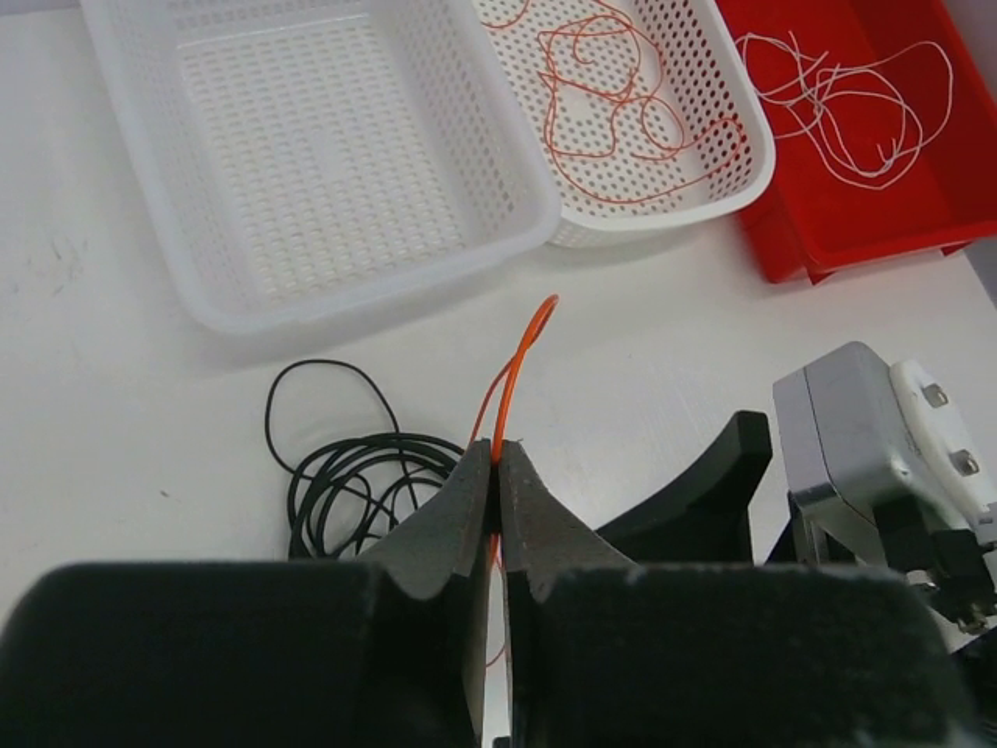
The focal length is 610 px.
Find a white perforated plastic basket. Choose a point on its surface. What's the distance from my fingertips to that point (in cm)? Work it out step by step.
Where the fingertips would meet: at (495, 454), depth ~ 14.9 cm
White perforated plastic basket: at (337, 156), depth ~ 52.6 cm
Ahead = object depth - fingertip depth = 52.6 - 14.9 = 37.7 cm
Right of the fingertips ~ -14.1 cm
Down from the fingertips ~ -21.3 cm
Total distance = sqrt(ahead**2 + right**2 + down**2) = sqrt(37.7**2 + (-14.1)**2 + (-21.3)**2) = 45.5 cm
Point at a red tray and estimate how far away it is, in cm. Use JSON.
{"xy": [846, 218], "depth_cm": 62.1}
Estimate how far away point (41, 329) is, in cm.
44.7
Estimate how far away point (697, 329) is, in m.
0.560
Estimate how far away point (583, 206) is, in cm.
56.3
